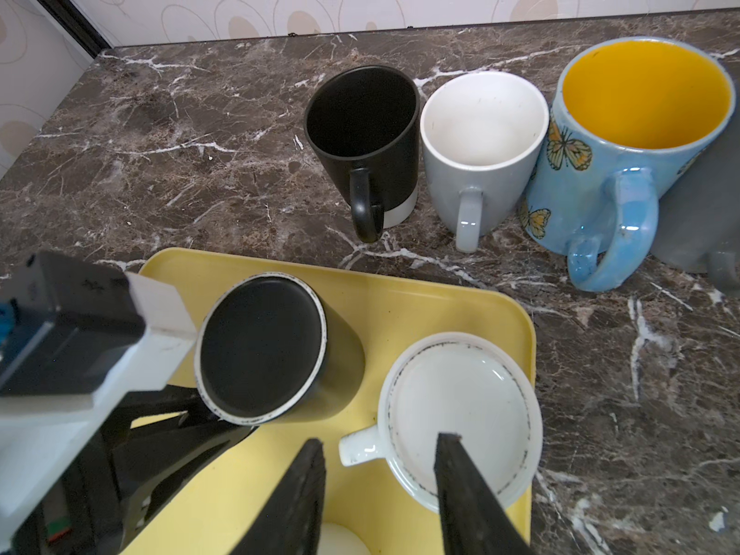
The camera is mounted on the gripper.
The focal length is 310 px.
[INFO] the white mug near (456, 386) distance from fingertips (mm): 77
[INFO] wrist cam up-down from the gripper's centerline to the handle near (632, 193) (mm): 50 up
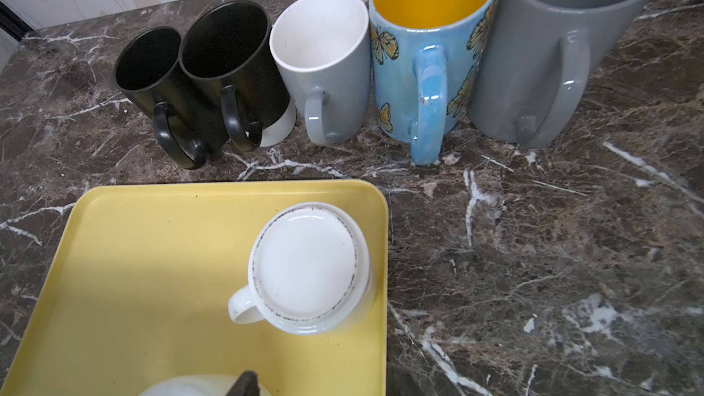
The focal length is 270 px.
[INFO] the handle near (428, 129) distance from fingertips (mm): 163
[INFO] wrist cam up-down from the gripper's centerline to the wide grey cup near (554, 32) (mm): 113 up
